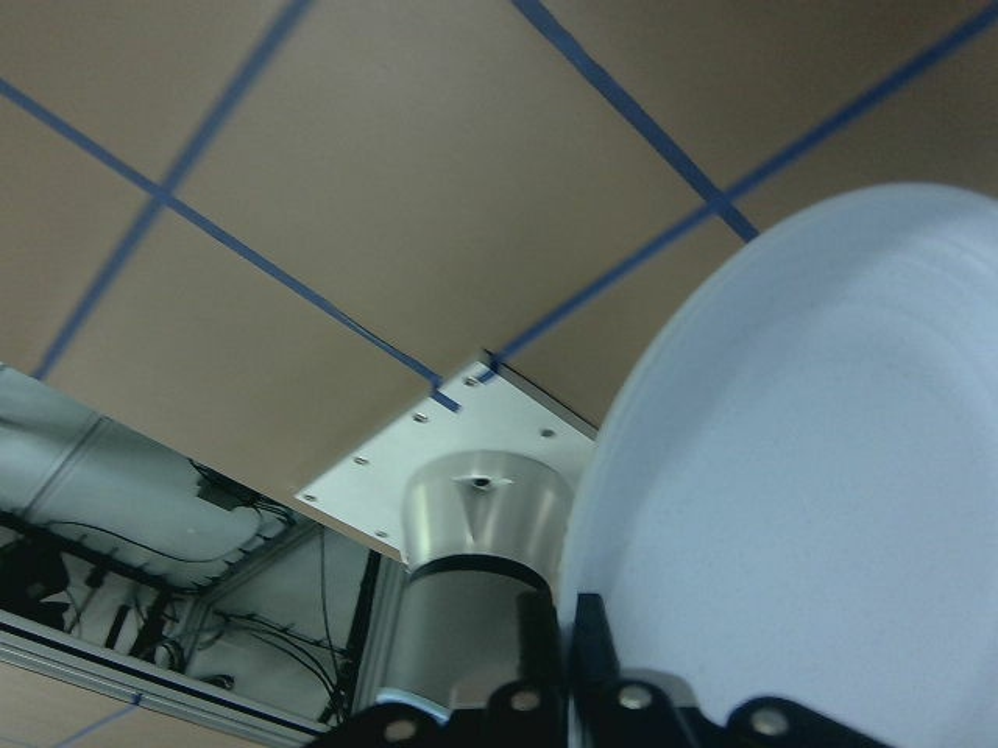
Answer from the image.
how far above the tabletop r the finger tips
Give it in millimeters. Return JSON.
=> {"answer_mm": 303}
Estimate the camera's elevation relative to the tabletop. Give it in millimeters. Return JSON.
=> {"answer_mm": 376}
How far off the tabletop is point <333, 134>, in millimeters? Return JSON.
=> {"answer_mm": 0}
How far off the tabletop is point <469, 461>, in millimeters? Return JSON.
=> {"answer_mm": 18}
